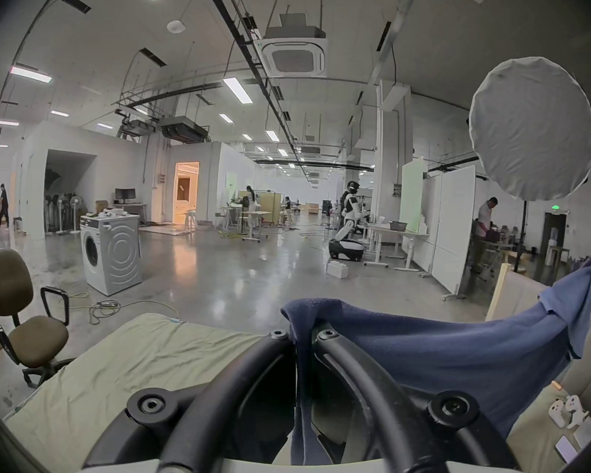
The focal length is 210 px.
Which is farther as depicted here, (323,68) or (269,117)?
(269,117)

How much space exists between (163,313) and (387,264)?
368.5cm

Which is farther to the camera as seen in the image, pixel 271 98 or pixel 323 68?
pixel 271 98

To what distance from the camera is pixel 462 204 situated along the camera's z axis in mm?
2234

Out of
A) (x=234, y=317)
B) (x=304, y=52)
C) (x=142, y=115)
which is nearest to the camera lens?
(x=234, y=317)

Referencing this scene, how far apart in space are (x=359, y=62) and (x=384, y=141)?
7.984 ft

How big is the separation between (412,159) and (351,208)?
10.316 ft

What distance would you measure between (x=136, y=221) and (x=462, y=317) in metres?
3.903

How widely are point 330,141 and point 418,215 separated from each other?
5.380m

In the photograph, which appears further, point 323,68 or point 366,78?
point 366,78

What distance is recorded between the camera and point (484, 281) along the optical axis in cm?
281.7

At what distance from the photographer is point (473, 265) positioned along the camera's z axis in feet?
11.083

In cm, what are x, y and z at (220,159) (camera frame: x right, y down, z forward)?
(-254.1, -255.3, 646.3)

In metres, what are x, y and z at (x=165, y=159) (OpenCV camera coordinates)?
(-4.671, -2.701, 6.257)

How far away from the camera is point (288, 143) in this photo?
24.230 feet

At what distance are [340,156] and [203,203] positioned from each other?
528.7 cm

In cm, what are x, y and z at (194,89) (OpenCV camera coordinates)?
(-244.4, -347.3, 380.8)

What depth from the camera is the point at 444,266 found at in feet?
8.627

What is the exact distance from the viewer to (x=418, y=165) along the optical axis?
3.420 m

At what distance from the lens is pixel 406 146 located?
17.199 feet

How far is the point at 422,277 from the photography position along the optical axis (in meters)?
3.174

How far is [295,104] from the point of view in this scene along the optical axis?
6.907 m

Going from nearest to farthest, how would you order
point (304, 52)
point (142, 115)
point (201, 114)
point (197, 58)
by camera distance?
point (304, 52), point (197, 58), point (142, 115), point (201, 114)
